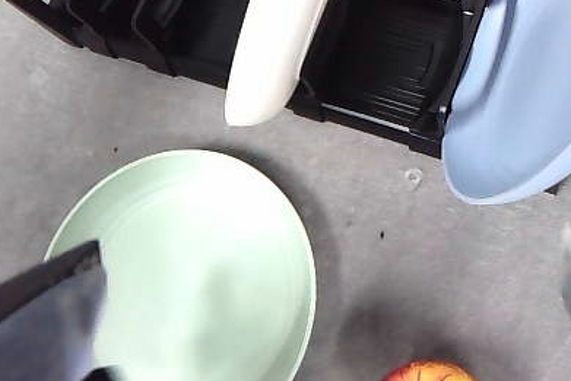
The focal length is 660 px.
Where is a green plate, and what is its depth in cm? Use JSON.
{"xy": [206, 254], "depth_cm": 45.8}
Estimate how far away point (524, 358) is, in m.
0.396
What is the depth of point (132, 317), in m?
0.455
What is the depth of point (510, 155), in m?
0.365
